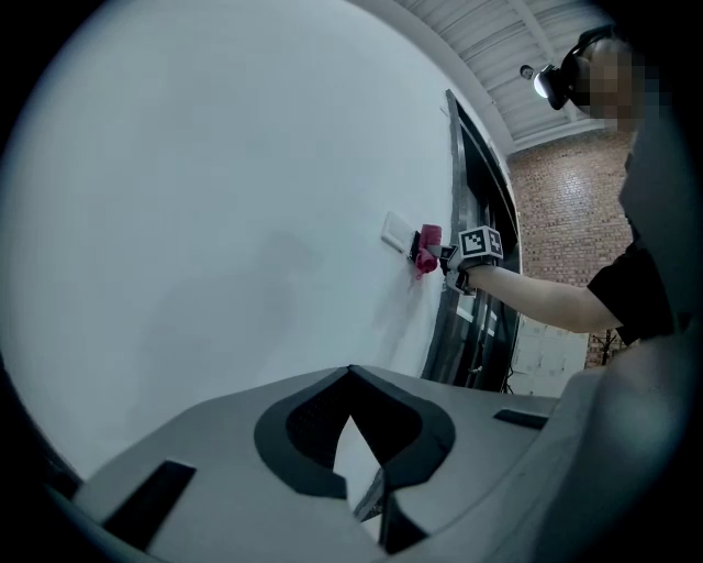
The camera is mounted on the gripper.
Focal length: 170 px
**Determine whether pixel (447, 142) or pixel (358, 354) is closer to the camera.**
Pixel (358, 354).

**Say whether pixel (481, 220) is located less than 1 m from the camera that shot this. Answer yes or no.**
No.

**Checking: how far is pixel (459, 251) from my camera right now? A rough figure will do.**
Roughly 0.34 m.

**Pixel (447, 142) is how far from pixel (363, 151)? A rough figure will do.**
Roughly 0.72 m.

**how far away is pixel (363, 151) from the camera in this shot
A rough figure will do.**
Roughly 0.38 m.

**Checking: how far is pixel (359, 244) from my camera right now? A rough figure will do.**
Roughly 0.37 m.

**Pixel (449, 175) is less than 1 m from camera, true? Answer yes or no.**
Yes.

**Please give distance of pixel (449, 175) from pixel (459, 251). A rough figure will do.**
Roughly 0.56 m.

